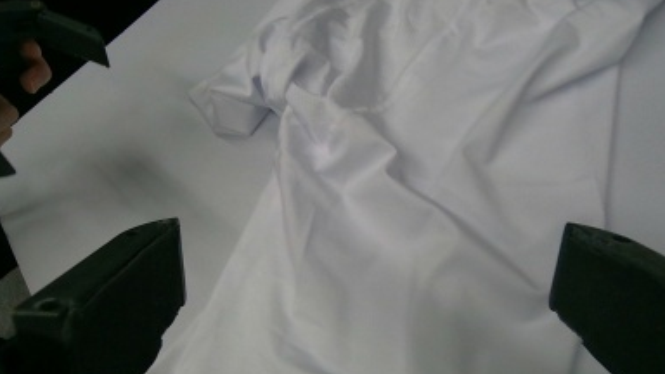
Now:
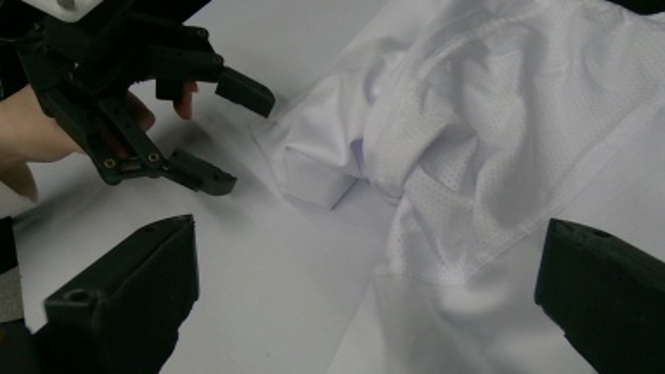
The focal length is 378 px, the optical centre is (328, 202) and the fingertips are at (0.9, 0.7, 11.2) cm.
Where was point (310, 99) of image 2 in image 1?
[228, 62]
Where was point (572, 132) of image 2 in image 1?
[399, 59]
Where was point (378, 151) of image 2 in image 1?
[268, 79]
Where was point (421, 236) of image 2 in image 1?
[301, 128]
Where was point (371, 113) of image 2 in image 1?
[264, 58]
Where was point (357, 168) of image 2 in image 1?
[261, 98]
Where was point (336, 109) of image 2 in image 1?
[245, 63]
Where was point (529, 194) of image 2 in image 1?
[368, 96]
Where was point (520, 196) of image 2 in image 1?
[363, 98]
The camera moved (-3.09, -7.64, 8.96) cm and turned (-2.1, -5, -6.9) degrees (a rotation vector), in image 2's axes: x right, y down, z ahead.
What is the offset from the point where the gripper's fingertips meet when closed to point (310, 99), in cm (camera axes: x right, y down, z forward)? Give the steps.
In image 1: (228, 62)
Lens distortion: small
With the camera's turn undone = (228, 62) rotated by (2.1, 5, 6.9) degrees = (279, 40)
Disparity in y = 40 - 99 = -59 px
Pixels from centre = 40 - 202 = -162 px
Depth = (focal length * move down - pixels from centre * move ahead) / disparity = (378 * (-7.64) - (-162) * 8.96) / (-59) = (-2887.92 - (-1451.52)) / (-59) = -1436.4 / (-59) = 24.3 cm
Right of the camera = (x - centre x) * depth / focal length = (310 - 328) * 24.3 / 378 = -1.2 cm
Down from the camera = (y - centre y) * depth / focal length = (99 - 202) * 24.3 / 378 = -6.6 cm
Offset = (right, down, depth) - fingertips = (-1.2, -6.6, 24.3) - (0.9, 0.7, 11.2) = (-2.1, -7.3, 13.1) cm
If I closed now, would that point be between the fingertips? no
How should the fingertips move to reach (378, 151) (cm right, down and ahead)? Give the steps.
In image 1: (268, 79)
Lens distortion: small
With the camera's turn undone = (268, 79) rotated by (2.1, 5, 6.9) degrees = (317, 60)
Disparity in y = 60 - 151 = -91 px
Pixels from centre = 60 - 202 = -142 px
Depth = (focal length * move down - pixels from centre * move ahead) / disparity = (378 * (-7.64) - (-142) * 8.96) / (-91) = (-2887.92 - (-1272.32)) / (-91) = -1615.6 / (-91) = 17.8 cm
Right of the camera = (x - centre x) * depth / focal length = (378 - 328) * 17.8 / 378 = 2.4 cm
Down from the camera = (y - centre y) * depth / focal length = (151 - 202) * 17.8 / 378 = -2.4 cm
Offset = (right, down, depth) - fingertips = (2.4, -2.4, 17.8) - (0.9, 0.7, 11.2) = (1.5, -3.1, 6.6) cm
If I closed now, would that point be between the fingertips? no
